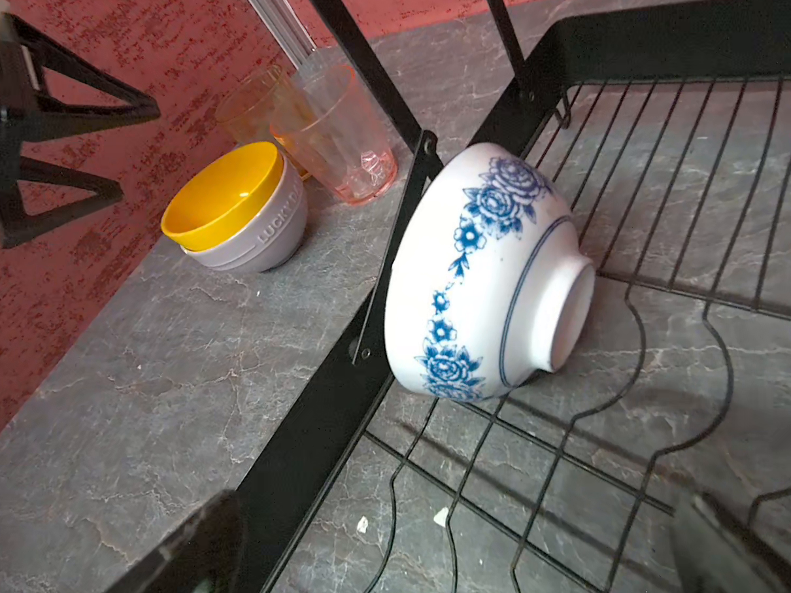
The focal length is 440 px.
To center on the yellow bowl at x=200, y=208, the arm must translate left.
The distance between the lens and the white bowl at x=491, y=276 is sixteen centimetres.
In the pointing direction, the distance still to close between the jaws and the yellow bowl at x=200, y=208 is thirty-two centimetres.
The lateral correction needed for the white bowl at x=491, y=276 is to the right.
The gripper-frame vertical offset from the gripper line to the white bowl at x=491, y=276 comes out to one centimetre up.
